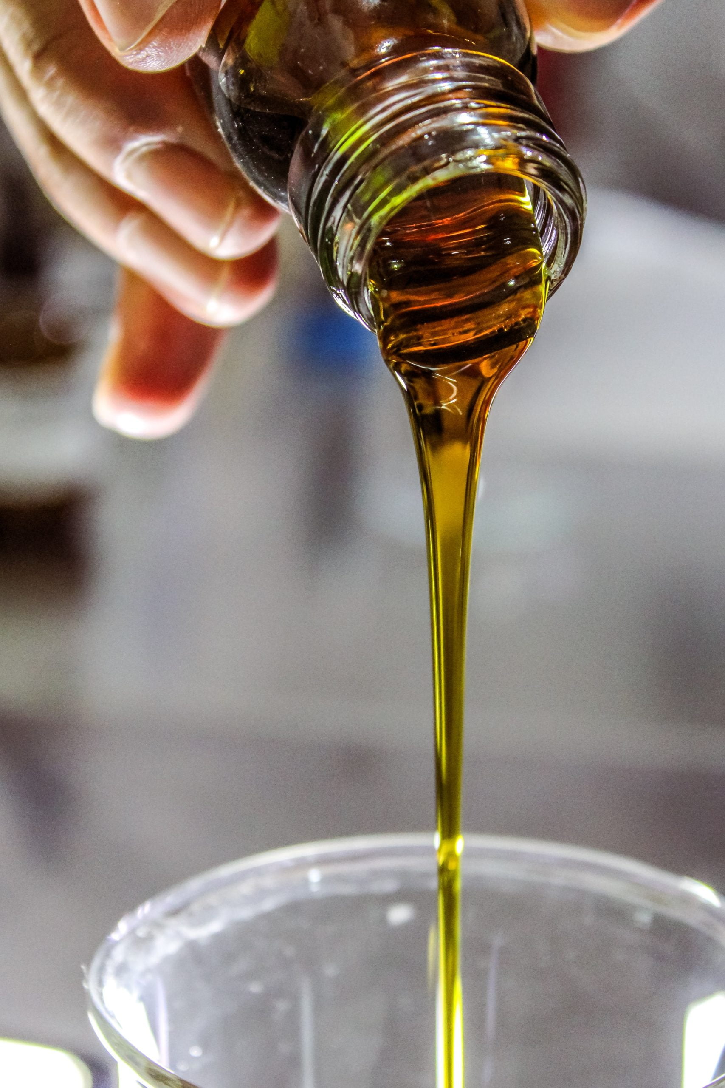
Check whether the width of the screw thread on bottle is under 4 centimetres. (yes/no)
yes
